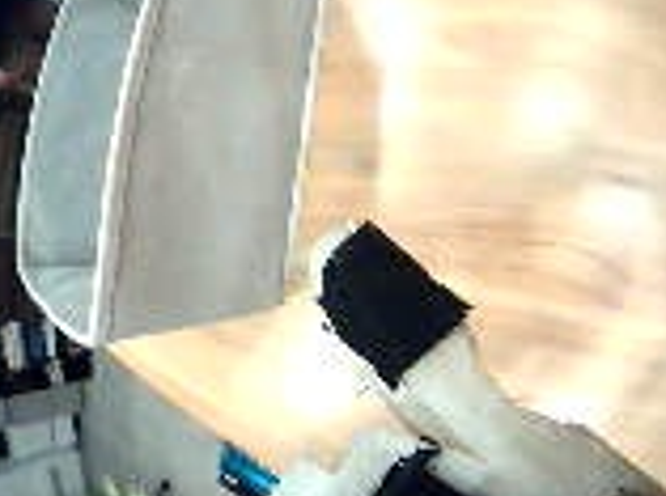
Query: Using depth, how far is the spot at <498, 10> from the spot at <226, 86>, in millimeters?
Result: About 203 millimeters.
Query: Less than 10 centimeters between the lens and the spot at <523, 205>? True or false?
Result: False.
